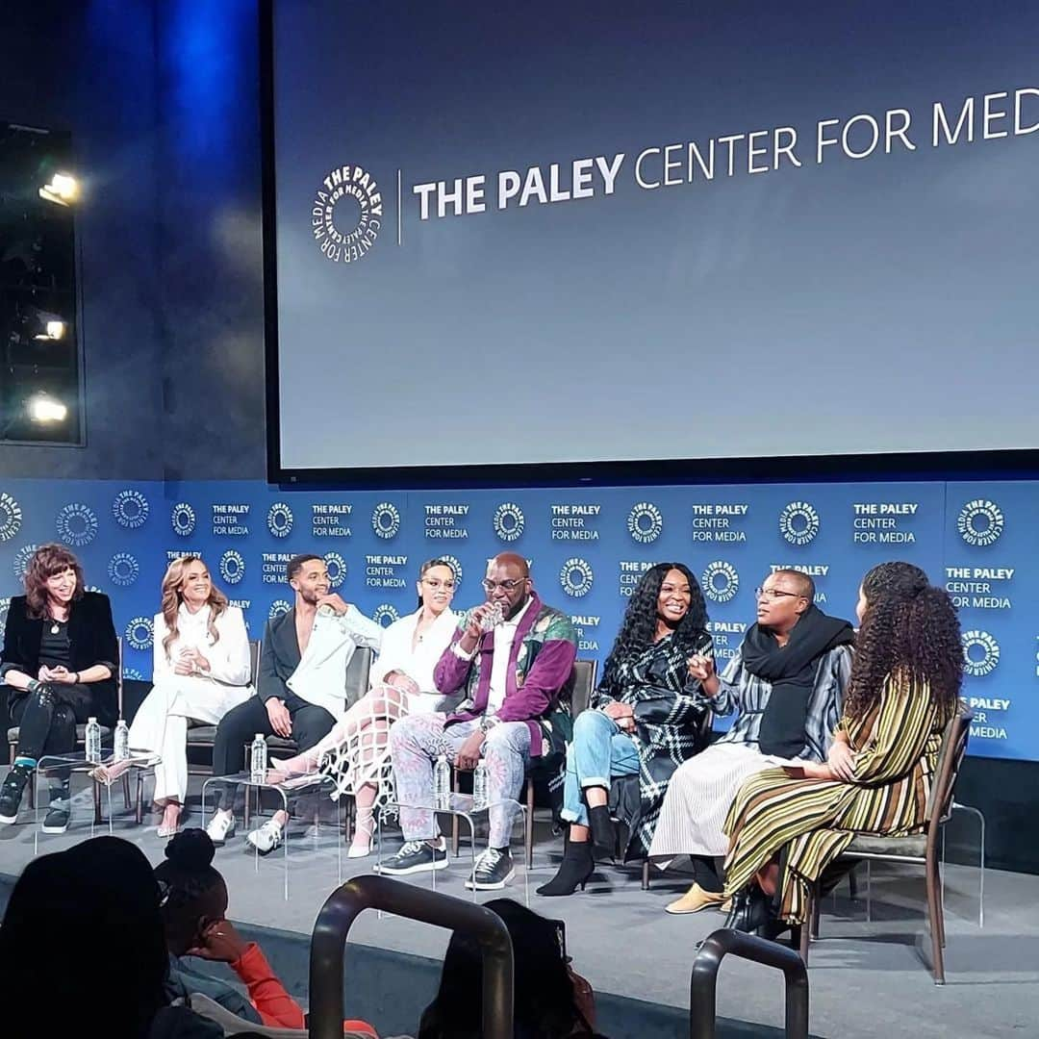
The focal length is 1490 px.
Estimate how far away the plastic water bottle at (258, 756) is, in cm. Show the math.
Endpoints: (258, 734), (258, 785)
Actual span ≈ 18.6 cm
Span in pixels = 785 - 734 = 51 px
Distance from the camera = focal length * actual span / span in pixels = 1490 * 18.6 / 51 = 543.4 cm
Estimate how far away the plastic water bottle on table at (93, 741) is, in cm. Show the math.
Endpoints: (93, 718), (92, 764)
Actual span ≈ 18.1 cm
Span in pixels = sqrt((93 - 92)^2 + (764 - 718)^2) = 46 px
Distance from the camera = focal length * actual span / span in pixels = 1490 * 18.1 / 46 = 586.3 cm
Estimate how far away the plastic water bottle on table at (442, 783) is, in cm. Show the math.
Endpoints: (442, 755), (444, 811)
Actual span ≈ 19.5 cm
Span in pixels = sqrt((444 - 442)^2 + (811 - 755)^2) = 56 px
Distance from the camera = focal length * actual span / span in pixels = 1490 * 19.5 / 56 = 518.8 cm
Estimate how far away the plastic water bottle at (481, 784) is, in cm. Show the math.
Endpoints: (481, 758), (479, 810)
Actual span ≈ 18.2 cm
Span in pixels = sqrt((481 - 479)^2 + (810 - 758)^2) = 52 px
Distance from the camera = focal length * actual span / span in pixels = 1490 * 18.2 / 52 = 521.5 cm
